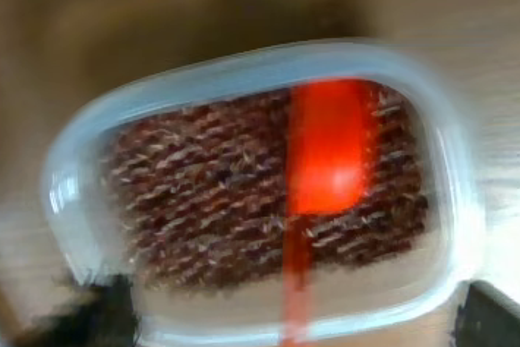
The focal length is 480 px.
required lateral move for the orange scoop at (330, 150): Right.
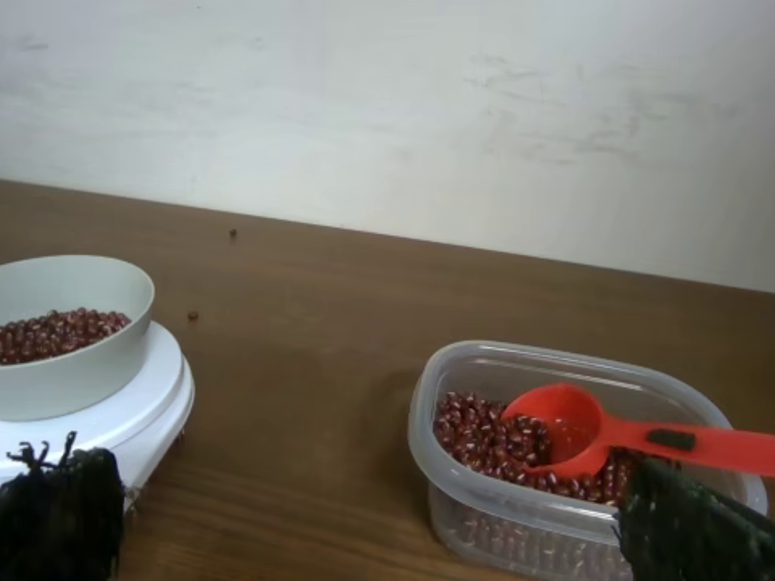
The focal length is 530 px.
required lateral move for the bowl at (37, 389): Left.
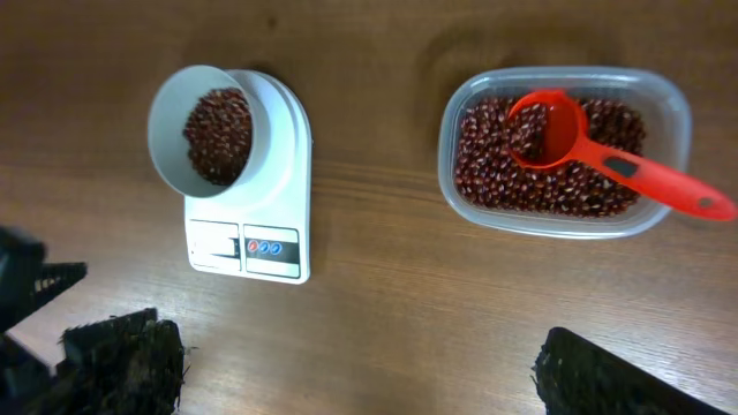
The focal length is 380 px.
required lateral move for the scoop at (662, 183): Right.
